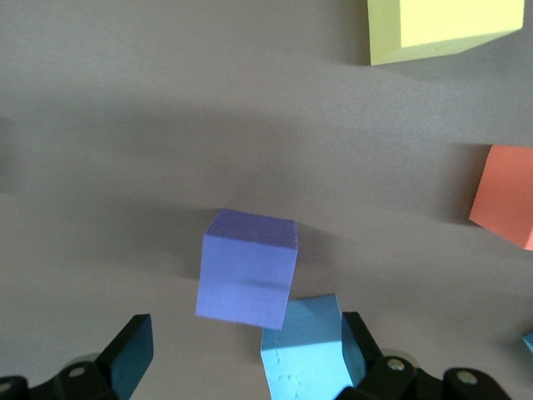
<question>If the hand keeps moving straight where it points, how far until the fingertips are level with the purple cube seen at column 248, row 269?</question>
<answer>~44 mm</answer>
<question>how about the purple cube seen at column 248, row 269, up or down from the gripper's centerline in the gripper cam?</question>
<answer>up</answer>
